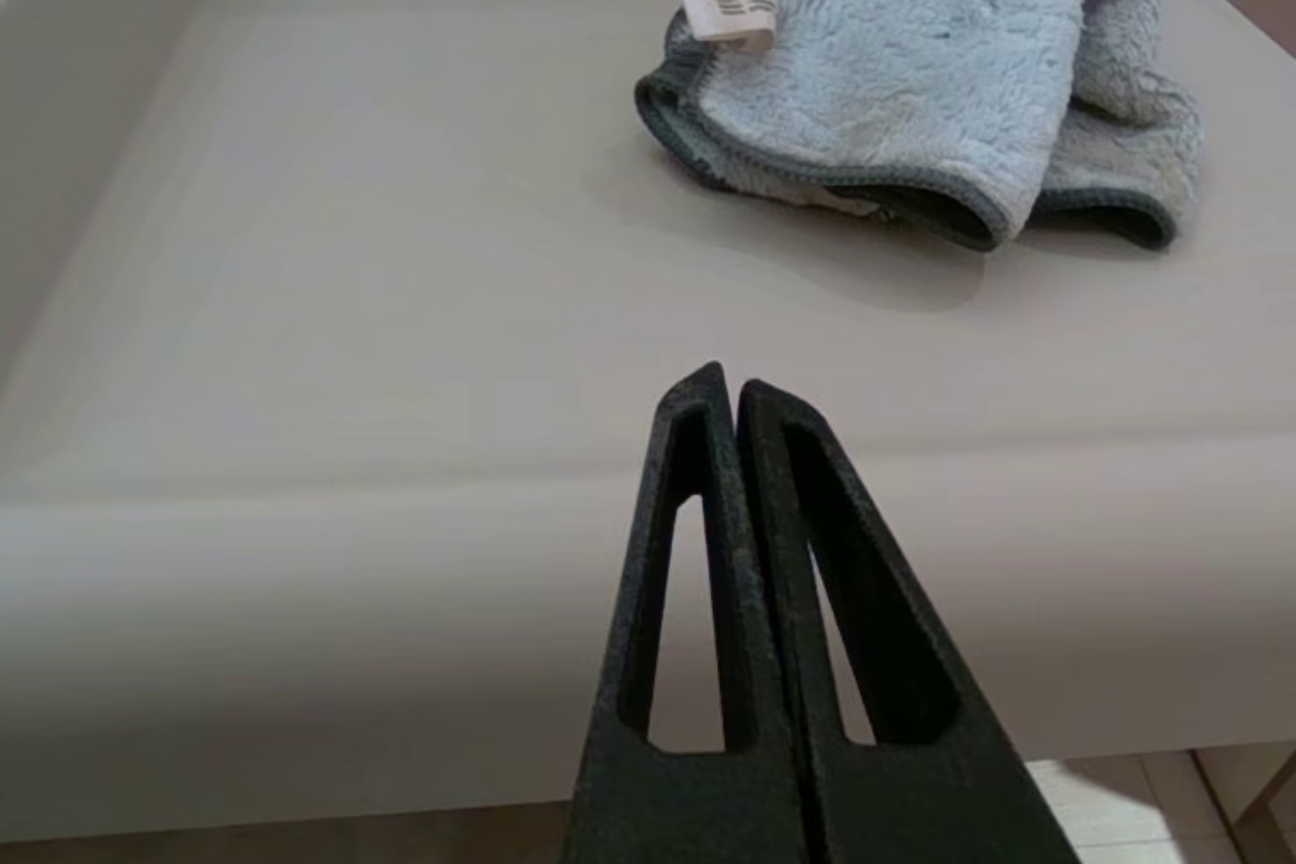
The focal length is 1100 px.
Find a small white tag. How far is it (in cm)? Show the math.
Position in the image: (728, 9)
Endpoints: (682, 11), (776, 11)
Span in pixels = 776 − 682 = 94 px
Physical span ≈ 2.4 cm
Distance from the camera = focal length × physical span / span in pixels = 1100 × 2.4 / 94 = 28.1 cm
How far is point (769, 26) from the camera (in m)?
0.27
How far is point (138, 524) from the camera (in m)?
0.21
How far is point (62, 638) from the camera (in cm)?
20.2
